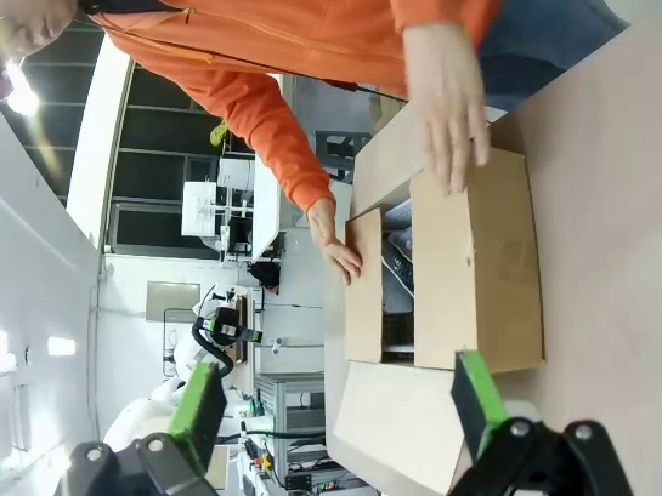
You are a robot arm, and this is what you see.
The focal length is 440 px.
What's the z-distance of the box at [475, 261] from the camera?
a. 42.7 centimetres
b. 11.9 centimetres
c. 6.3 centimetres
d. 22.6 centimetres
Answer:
a
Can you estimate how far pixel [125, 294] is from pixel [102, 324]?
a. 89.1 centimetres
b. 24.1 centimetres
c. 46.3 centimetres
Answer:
c
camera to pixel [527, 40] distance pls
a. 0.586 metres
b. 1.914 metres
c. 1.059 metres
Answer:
a
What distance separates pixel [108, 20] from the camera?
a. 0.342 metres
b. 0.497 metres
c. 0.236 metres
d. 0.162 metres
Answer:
b
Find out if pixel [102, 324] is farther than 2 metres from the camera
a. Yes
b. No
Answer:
a
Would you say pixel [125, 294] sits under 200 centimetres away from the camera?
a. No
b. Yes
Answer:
a
